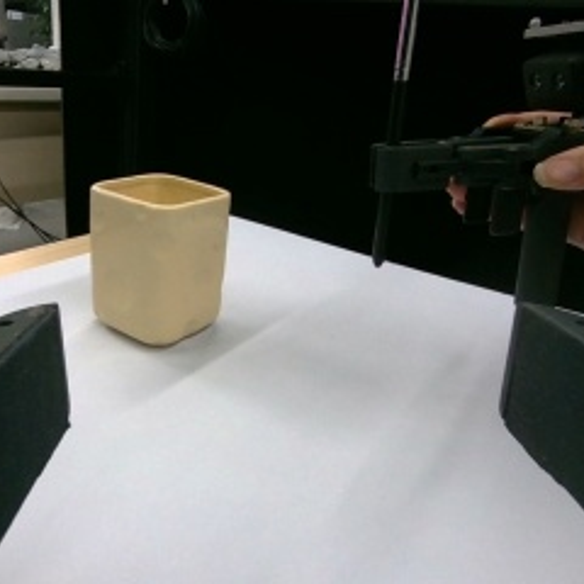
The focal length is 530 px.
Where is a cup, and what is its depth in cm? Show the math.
Location: (159, 259)
Opposite edges: (91, 260), (225, 260)
Apparent size = 225 - 91 = 134 px
True size ~ 9.9 cm
Depth = focal length * true size / apparent size = 530 * 9.9 / 134 = 39.2 cm
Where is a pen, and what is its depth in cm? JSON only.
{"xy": [395, 135], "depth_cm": 28.3}
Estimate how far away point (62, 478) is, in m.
0.269
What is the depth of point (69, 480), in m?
0.268
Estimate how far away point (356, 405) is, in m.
0.354
